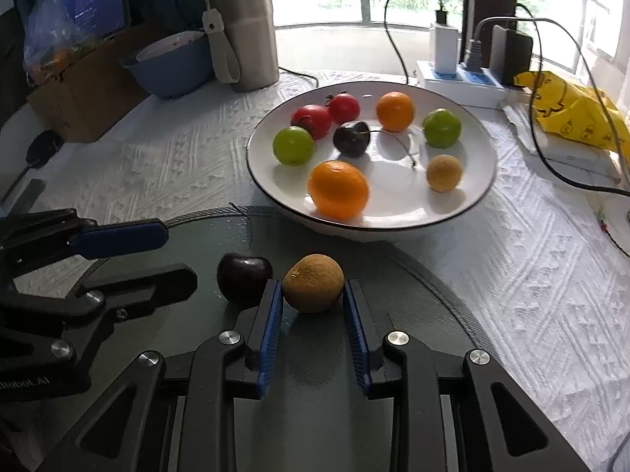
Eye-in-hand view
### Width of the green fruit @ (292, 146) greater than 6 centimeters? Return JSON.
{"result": false}

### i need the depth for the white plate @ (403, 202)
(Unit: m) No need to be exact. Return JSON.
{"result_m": 0.17}

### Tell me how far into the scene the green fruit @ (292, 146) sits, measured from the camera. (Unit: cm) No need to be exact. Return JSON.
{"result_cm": 19}

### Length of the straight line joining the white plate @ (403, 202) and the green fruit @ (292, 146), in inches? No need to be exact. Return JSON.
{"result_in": 3}

